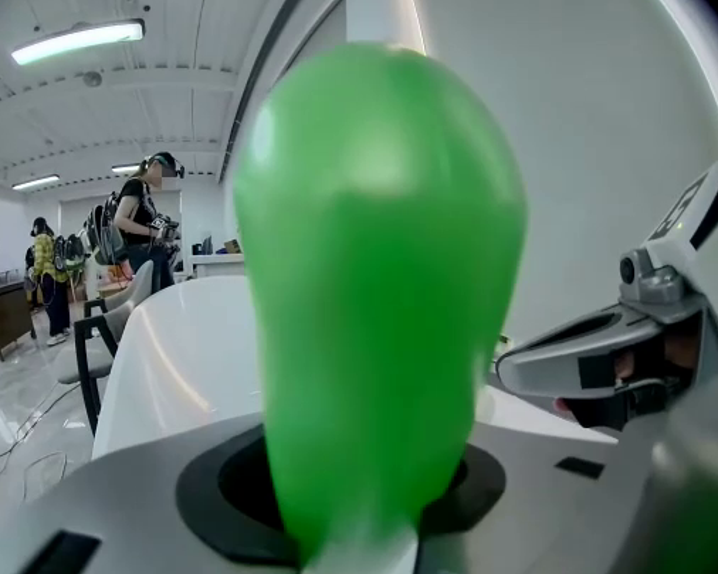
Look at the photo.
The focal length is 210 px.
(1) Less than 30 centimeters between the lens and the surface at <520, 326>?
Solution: No.
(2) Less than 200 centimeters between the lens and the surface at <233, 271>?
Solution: Yes.
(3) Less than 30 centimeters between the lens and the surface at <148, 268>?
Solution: No.
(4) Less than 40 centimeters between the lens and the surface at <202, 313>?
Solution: No.
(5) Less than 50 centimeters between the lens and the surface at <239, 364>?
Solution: No.
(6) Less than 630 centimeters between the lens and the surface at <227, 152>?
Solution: Yes.
